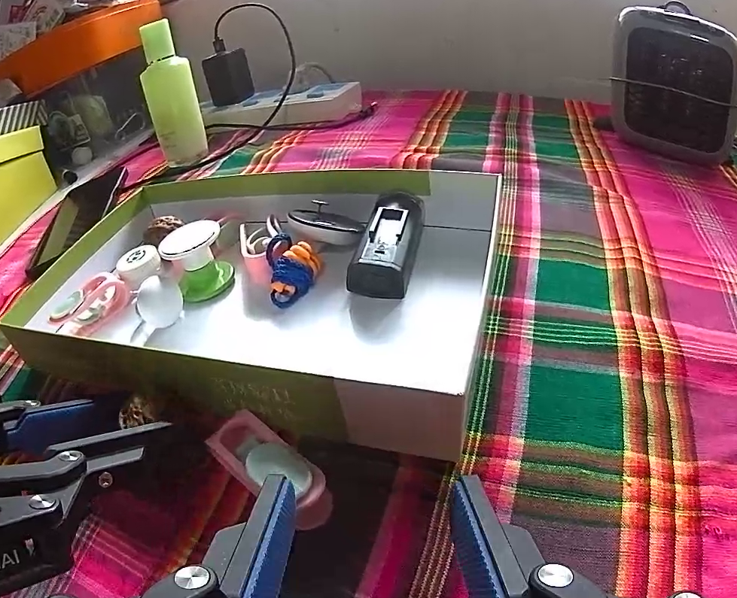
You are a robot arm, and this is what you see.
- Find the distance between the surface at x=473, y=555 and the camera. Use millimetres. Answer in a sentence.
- The surface at x=473, y=555 is at a depth of 86 millimeters.
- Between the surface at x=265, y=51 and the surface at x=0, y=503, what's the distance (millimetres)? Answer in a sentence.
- From the surface at x=265, y=51 to the surface at x=0, y=503 it is 689 millimeters.
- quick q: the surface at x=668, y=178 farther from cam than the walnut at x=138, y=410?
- Yes.
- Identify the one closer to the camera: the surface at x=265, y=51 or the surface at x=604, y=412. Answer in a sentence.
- For the surface at x=265, y=51 versus the surface at x=604, y=412, closer to the camera is the surface at x=604, y=412.
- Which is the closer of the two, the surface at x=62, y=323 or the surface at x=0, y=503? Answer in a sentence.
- Of the surface at x=62, y=323 and the surface at x=0, y=503, the one in front from the camera's view is the surface at x=0, y=503.
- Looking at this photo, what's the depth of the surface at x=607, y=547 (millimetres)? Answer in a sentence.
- The depth of the surface at x=607, y=547 is 112 millimeters.
